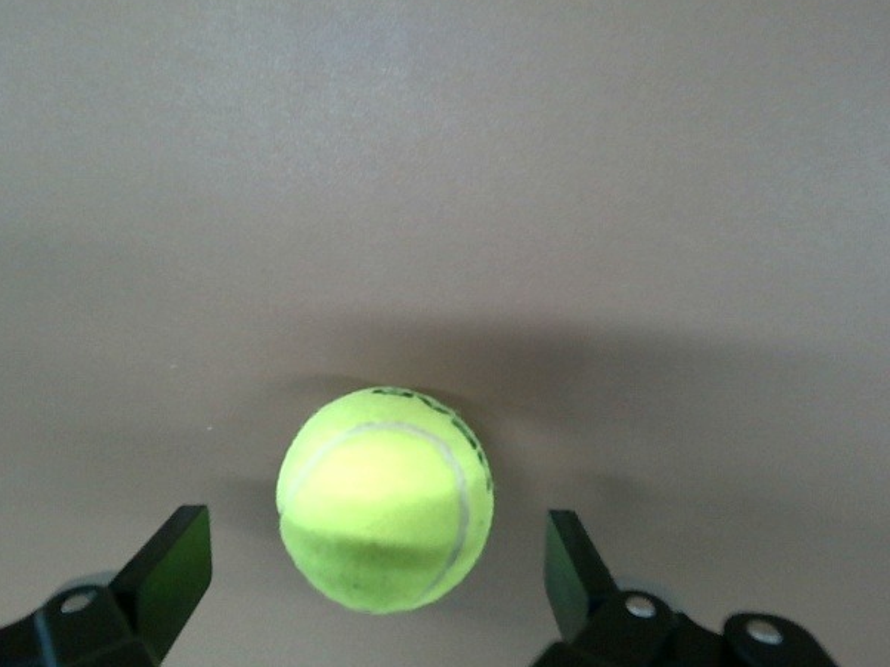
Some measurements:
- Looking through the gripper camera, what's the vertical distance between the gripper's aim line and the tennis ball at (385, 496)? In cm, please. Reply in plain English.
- Aligning the fingers with the tennis ball at (385, 496), as seen in the wrist camera, takes a vertical move of 0.9 centimeters up.
